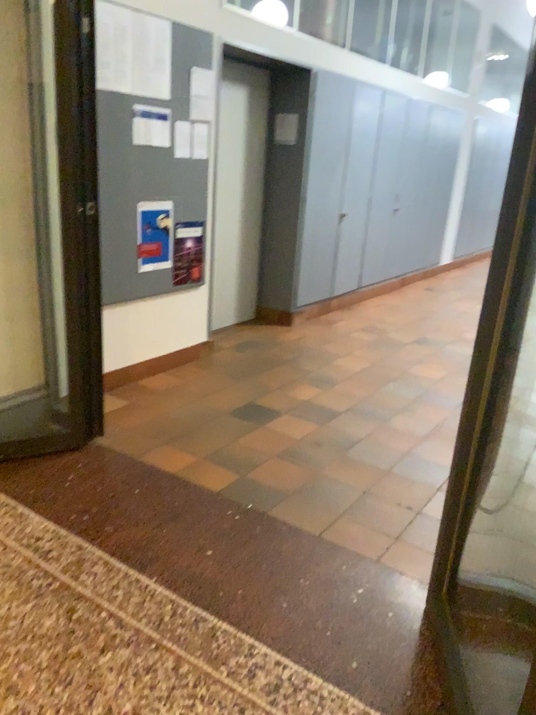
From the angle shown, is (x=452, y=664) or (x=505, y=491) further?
(x=505, y=491)

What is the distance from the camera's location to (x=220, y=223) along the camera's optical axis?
4852mm

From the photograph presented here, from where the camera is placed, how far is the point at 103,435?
3088mm

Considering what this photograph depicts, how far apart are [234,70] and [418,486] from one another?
3.45 meters

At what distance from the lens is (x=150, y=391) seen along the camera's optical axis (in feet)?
12.1

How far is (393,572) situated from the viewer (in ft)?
7.19

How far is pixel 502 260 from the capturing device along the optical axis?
1597mm

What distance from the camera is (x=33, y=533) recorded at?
7.44 ft

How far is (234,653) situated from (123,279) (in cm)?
241

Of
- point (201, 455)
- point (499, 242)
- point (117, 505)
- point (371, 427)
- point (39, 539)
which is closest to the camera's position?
point (499, 242)

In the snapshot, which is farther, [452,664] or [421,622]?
[421,622]

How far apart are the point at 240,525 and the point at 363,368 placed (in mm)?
2182

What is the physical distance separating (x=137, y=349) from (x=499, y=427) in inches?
102

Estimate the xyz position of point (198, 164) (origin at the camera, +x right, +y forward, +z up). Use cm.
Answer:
(-46, 394, 123)

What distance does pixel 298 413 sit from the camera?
140 inches

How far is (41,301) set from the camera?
3.01 metres

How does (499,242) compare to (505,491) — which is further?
(505,491)

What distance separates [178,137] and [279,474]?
2.21 metres

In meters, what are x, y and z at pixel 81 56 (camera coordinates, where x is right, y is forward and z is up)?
(-0.77, 2.47, 1.22)

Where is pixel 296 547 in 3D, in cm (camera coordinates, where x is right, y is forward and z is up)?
(11, 230, -77)

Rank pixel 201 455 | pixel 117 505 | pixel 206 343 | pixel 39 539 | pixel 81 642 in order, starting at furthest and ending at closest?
pixel 206 343 > pixel 201 455 > pixel 117 505 > pixel 39 539 > pixel 81 642

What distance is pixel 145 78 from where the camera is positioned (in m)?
3.38

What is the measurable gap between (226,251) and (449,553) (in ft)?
11.5
